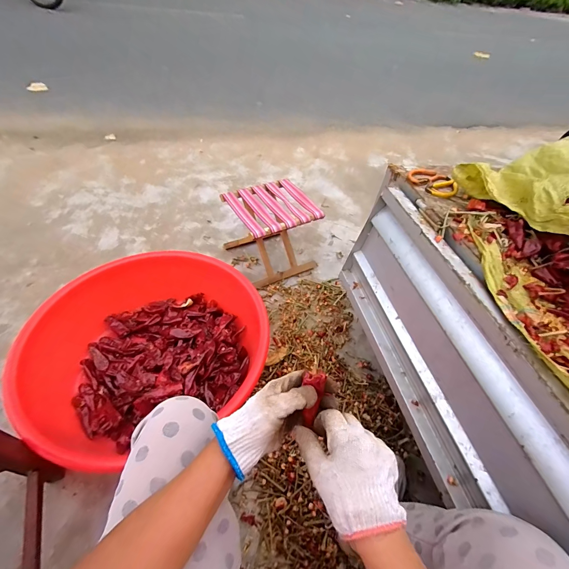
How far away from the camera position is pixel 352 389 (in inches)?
34.35

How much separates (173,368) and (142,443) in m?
0.45

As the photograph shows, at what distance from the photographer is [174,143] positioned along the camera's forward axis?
1.93m

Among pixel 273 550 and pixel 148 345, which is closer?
pixel 273 550

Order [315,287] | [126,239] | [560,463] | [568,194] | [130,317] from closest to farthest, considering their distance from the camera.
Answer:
[560,463] < [568,194] < [130,317] < [315,287] < [126,239]

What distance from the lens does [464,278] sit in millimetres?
499

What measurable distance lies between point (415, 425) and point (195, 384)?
0.53 meters

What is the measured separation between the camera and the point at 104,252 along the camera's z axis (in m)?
1.22

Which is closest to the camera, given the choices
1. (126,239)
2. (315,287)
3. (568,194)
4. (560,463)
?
(560,463)

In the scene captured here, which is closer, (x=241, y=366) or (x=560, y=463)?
(x=560, y=463)

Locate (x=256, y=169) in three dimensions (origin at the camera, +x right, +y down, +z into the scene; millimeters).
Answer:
(-157, -637, 1666)

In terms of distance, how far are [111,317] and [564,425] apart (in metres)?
1.07

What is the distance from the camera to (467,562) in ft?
1.20

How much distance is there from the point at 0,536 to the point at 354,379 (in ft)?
3.02

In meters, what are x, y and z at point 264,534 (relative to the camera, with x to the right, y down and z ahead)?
(-0.045, 0.566, 0.680)

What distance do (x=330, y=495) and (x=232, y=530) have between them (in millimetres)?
167

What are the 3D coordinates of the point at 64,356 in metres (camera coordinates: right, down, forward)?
(-0.614, 0.202, 0.838)

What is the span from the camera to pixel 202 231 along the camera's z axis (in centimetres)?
132.6

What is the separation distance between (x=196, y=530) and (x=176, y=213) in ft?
4.29

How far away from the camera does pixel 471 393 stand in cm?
49.8

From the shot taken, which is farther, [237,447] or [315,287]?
[315,287]

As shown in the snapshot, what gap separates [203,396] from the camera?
798 mm

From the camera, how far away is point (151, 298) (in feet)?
3.37
